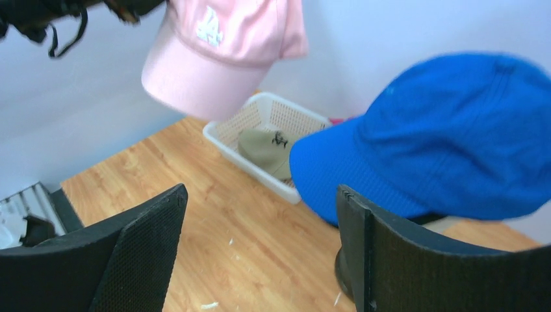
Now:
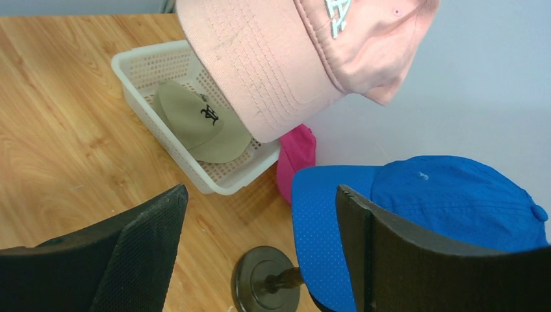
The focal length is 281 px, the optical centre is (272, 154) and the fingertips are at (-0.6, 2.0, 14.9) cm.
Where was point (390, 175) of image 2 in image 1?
[367, 115]
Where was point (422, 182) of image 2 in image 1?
[388, 97]
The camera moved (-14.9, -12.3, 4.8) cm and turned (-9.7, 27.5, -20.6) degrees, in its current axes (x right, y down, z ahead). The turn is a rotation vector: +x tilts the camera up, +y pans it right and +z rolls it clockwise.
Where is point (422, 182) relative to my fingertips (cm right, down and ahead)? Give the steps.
In image 1: (388, 97)
Lens distortion: small
With the camera's turn undone = (388, 97) rotated by (9.7, -27.5, 20.6) degrees = (271, 72)
Shift in x = 271 - 422 = -151 px
Pixels from centre = 271 - 272 = -1 px
Depth = (focal length * move right - pixels from centre * move ahead) / shift = (281 * (-14.9) - (-1) * 4.8) / (-151) = (-4186.9 - (-4.8)) / (-151) = -4182.1 / (-151) = 27.7 cm
Right of the camera = (x - centre x) * depth / focal length = (422 - 272) * 27.7 / 281 = 14.8 cm
Down from the camera = (y - centre y) * depth / focal length = (182 - 154) * 27.7 / 281 = 2.8 cm
Offset = (right, down, depth) - fingertips = (14.8, 2.8, 27.7) - (-0.6, 2.0, 14.9) = (15.4, 0.8, 12.8) cm
If I closed now, would that point be between the fingertips? no
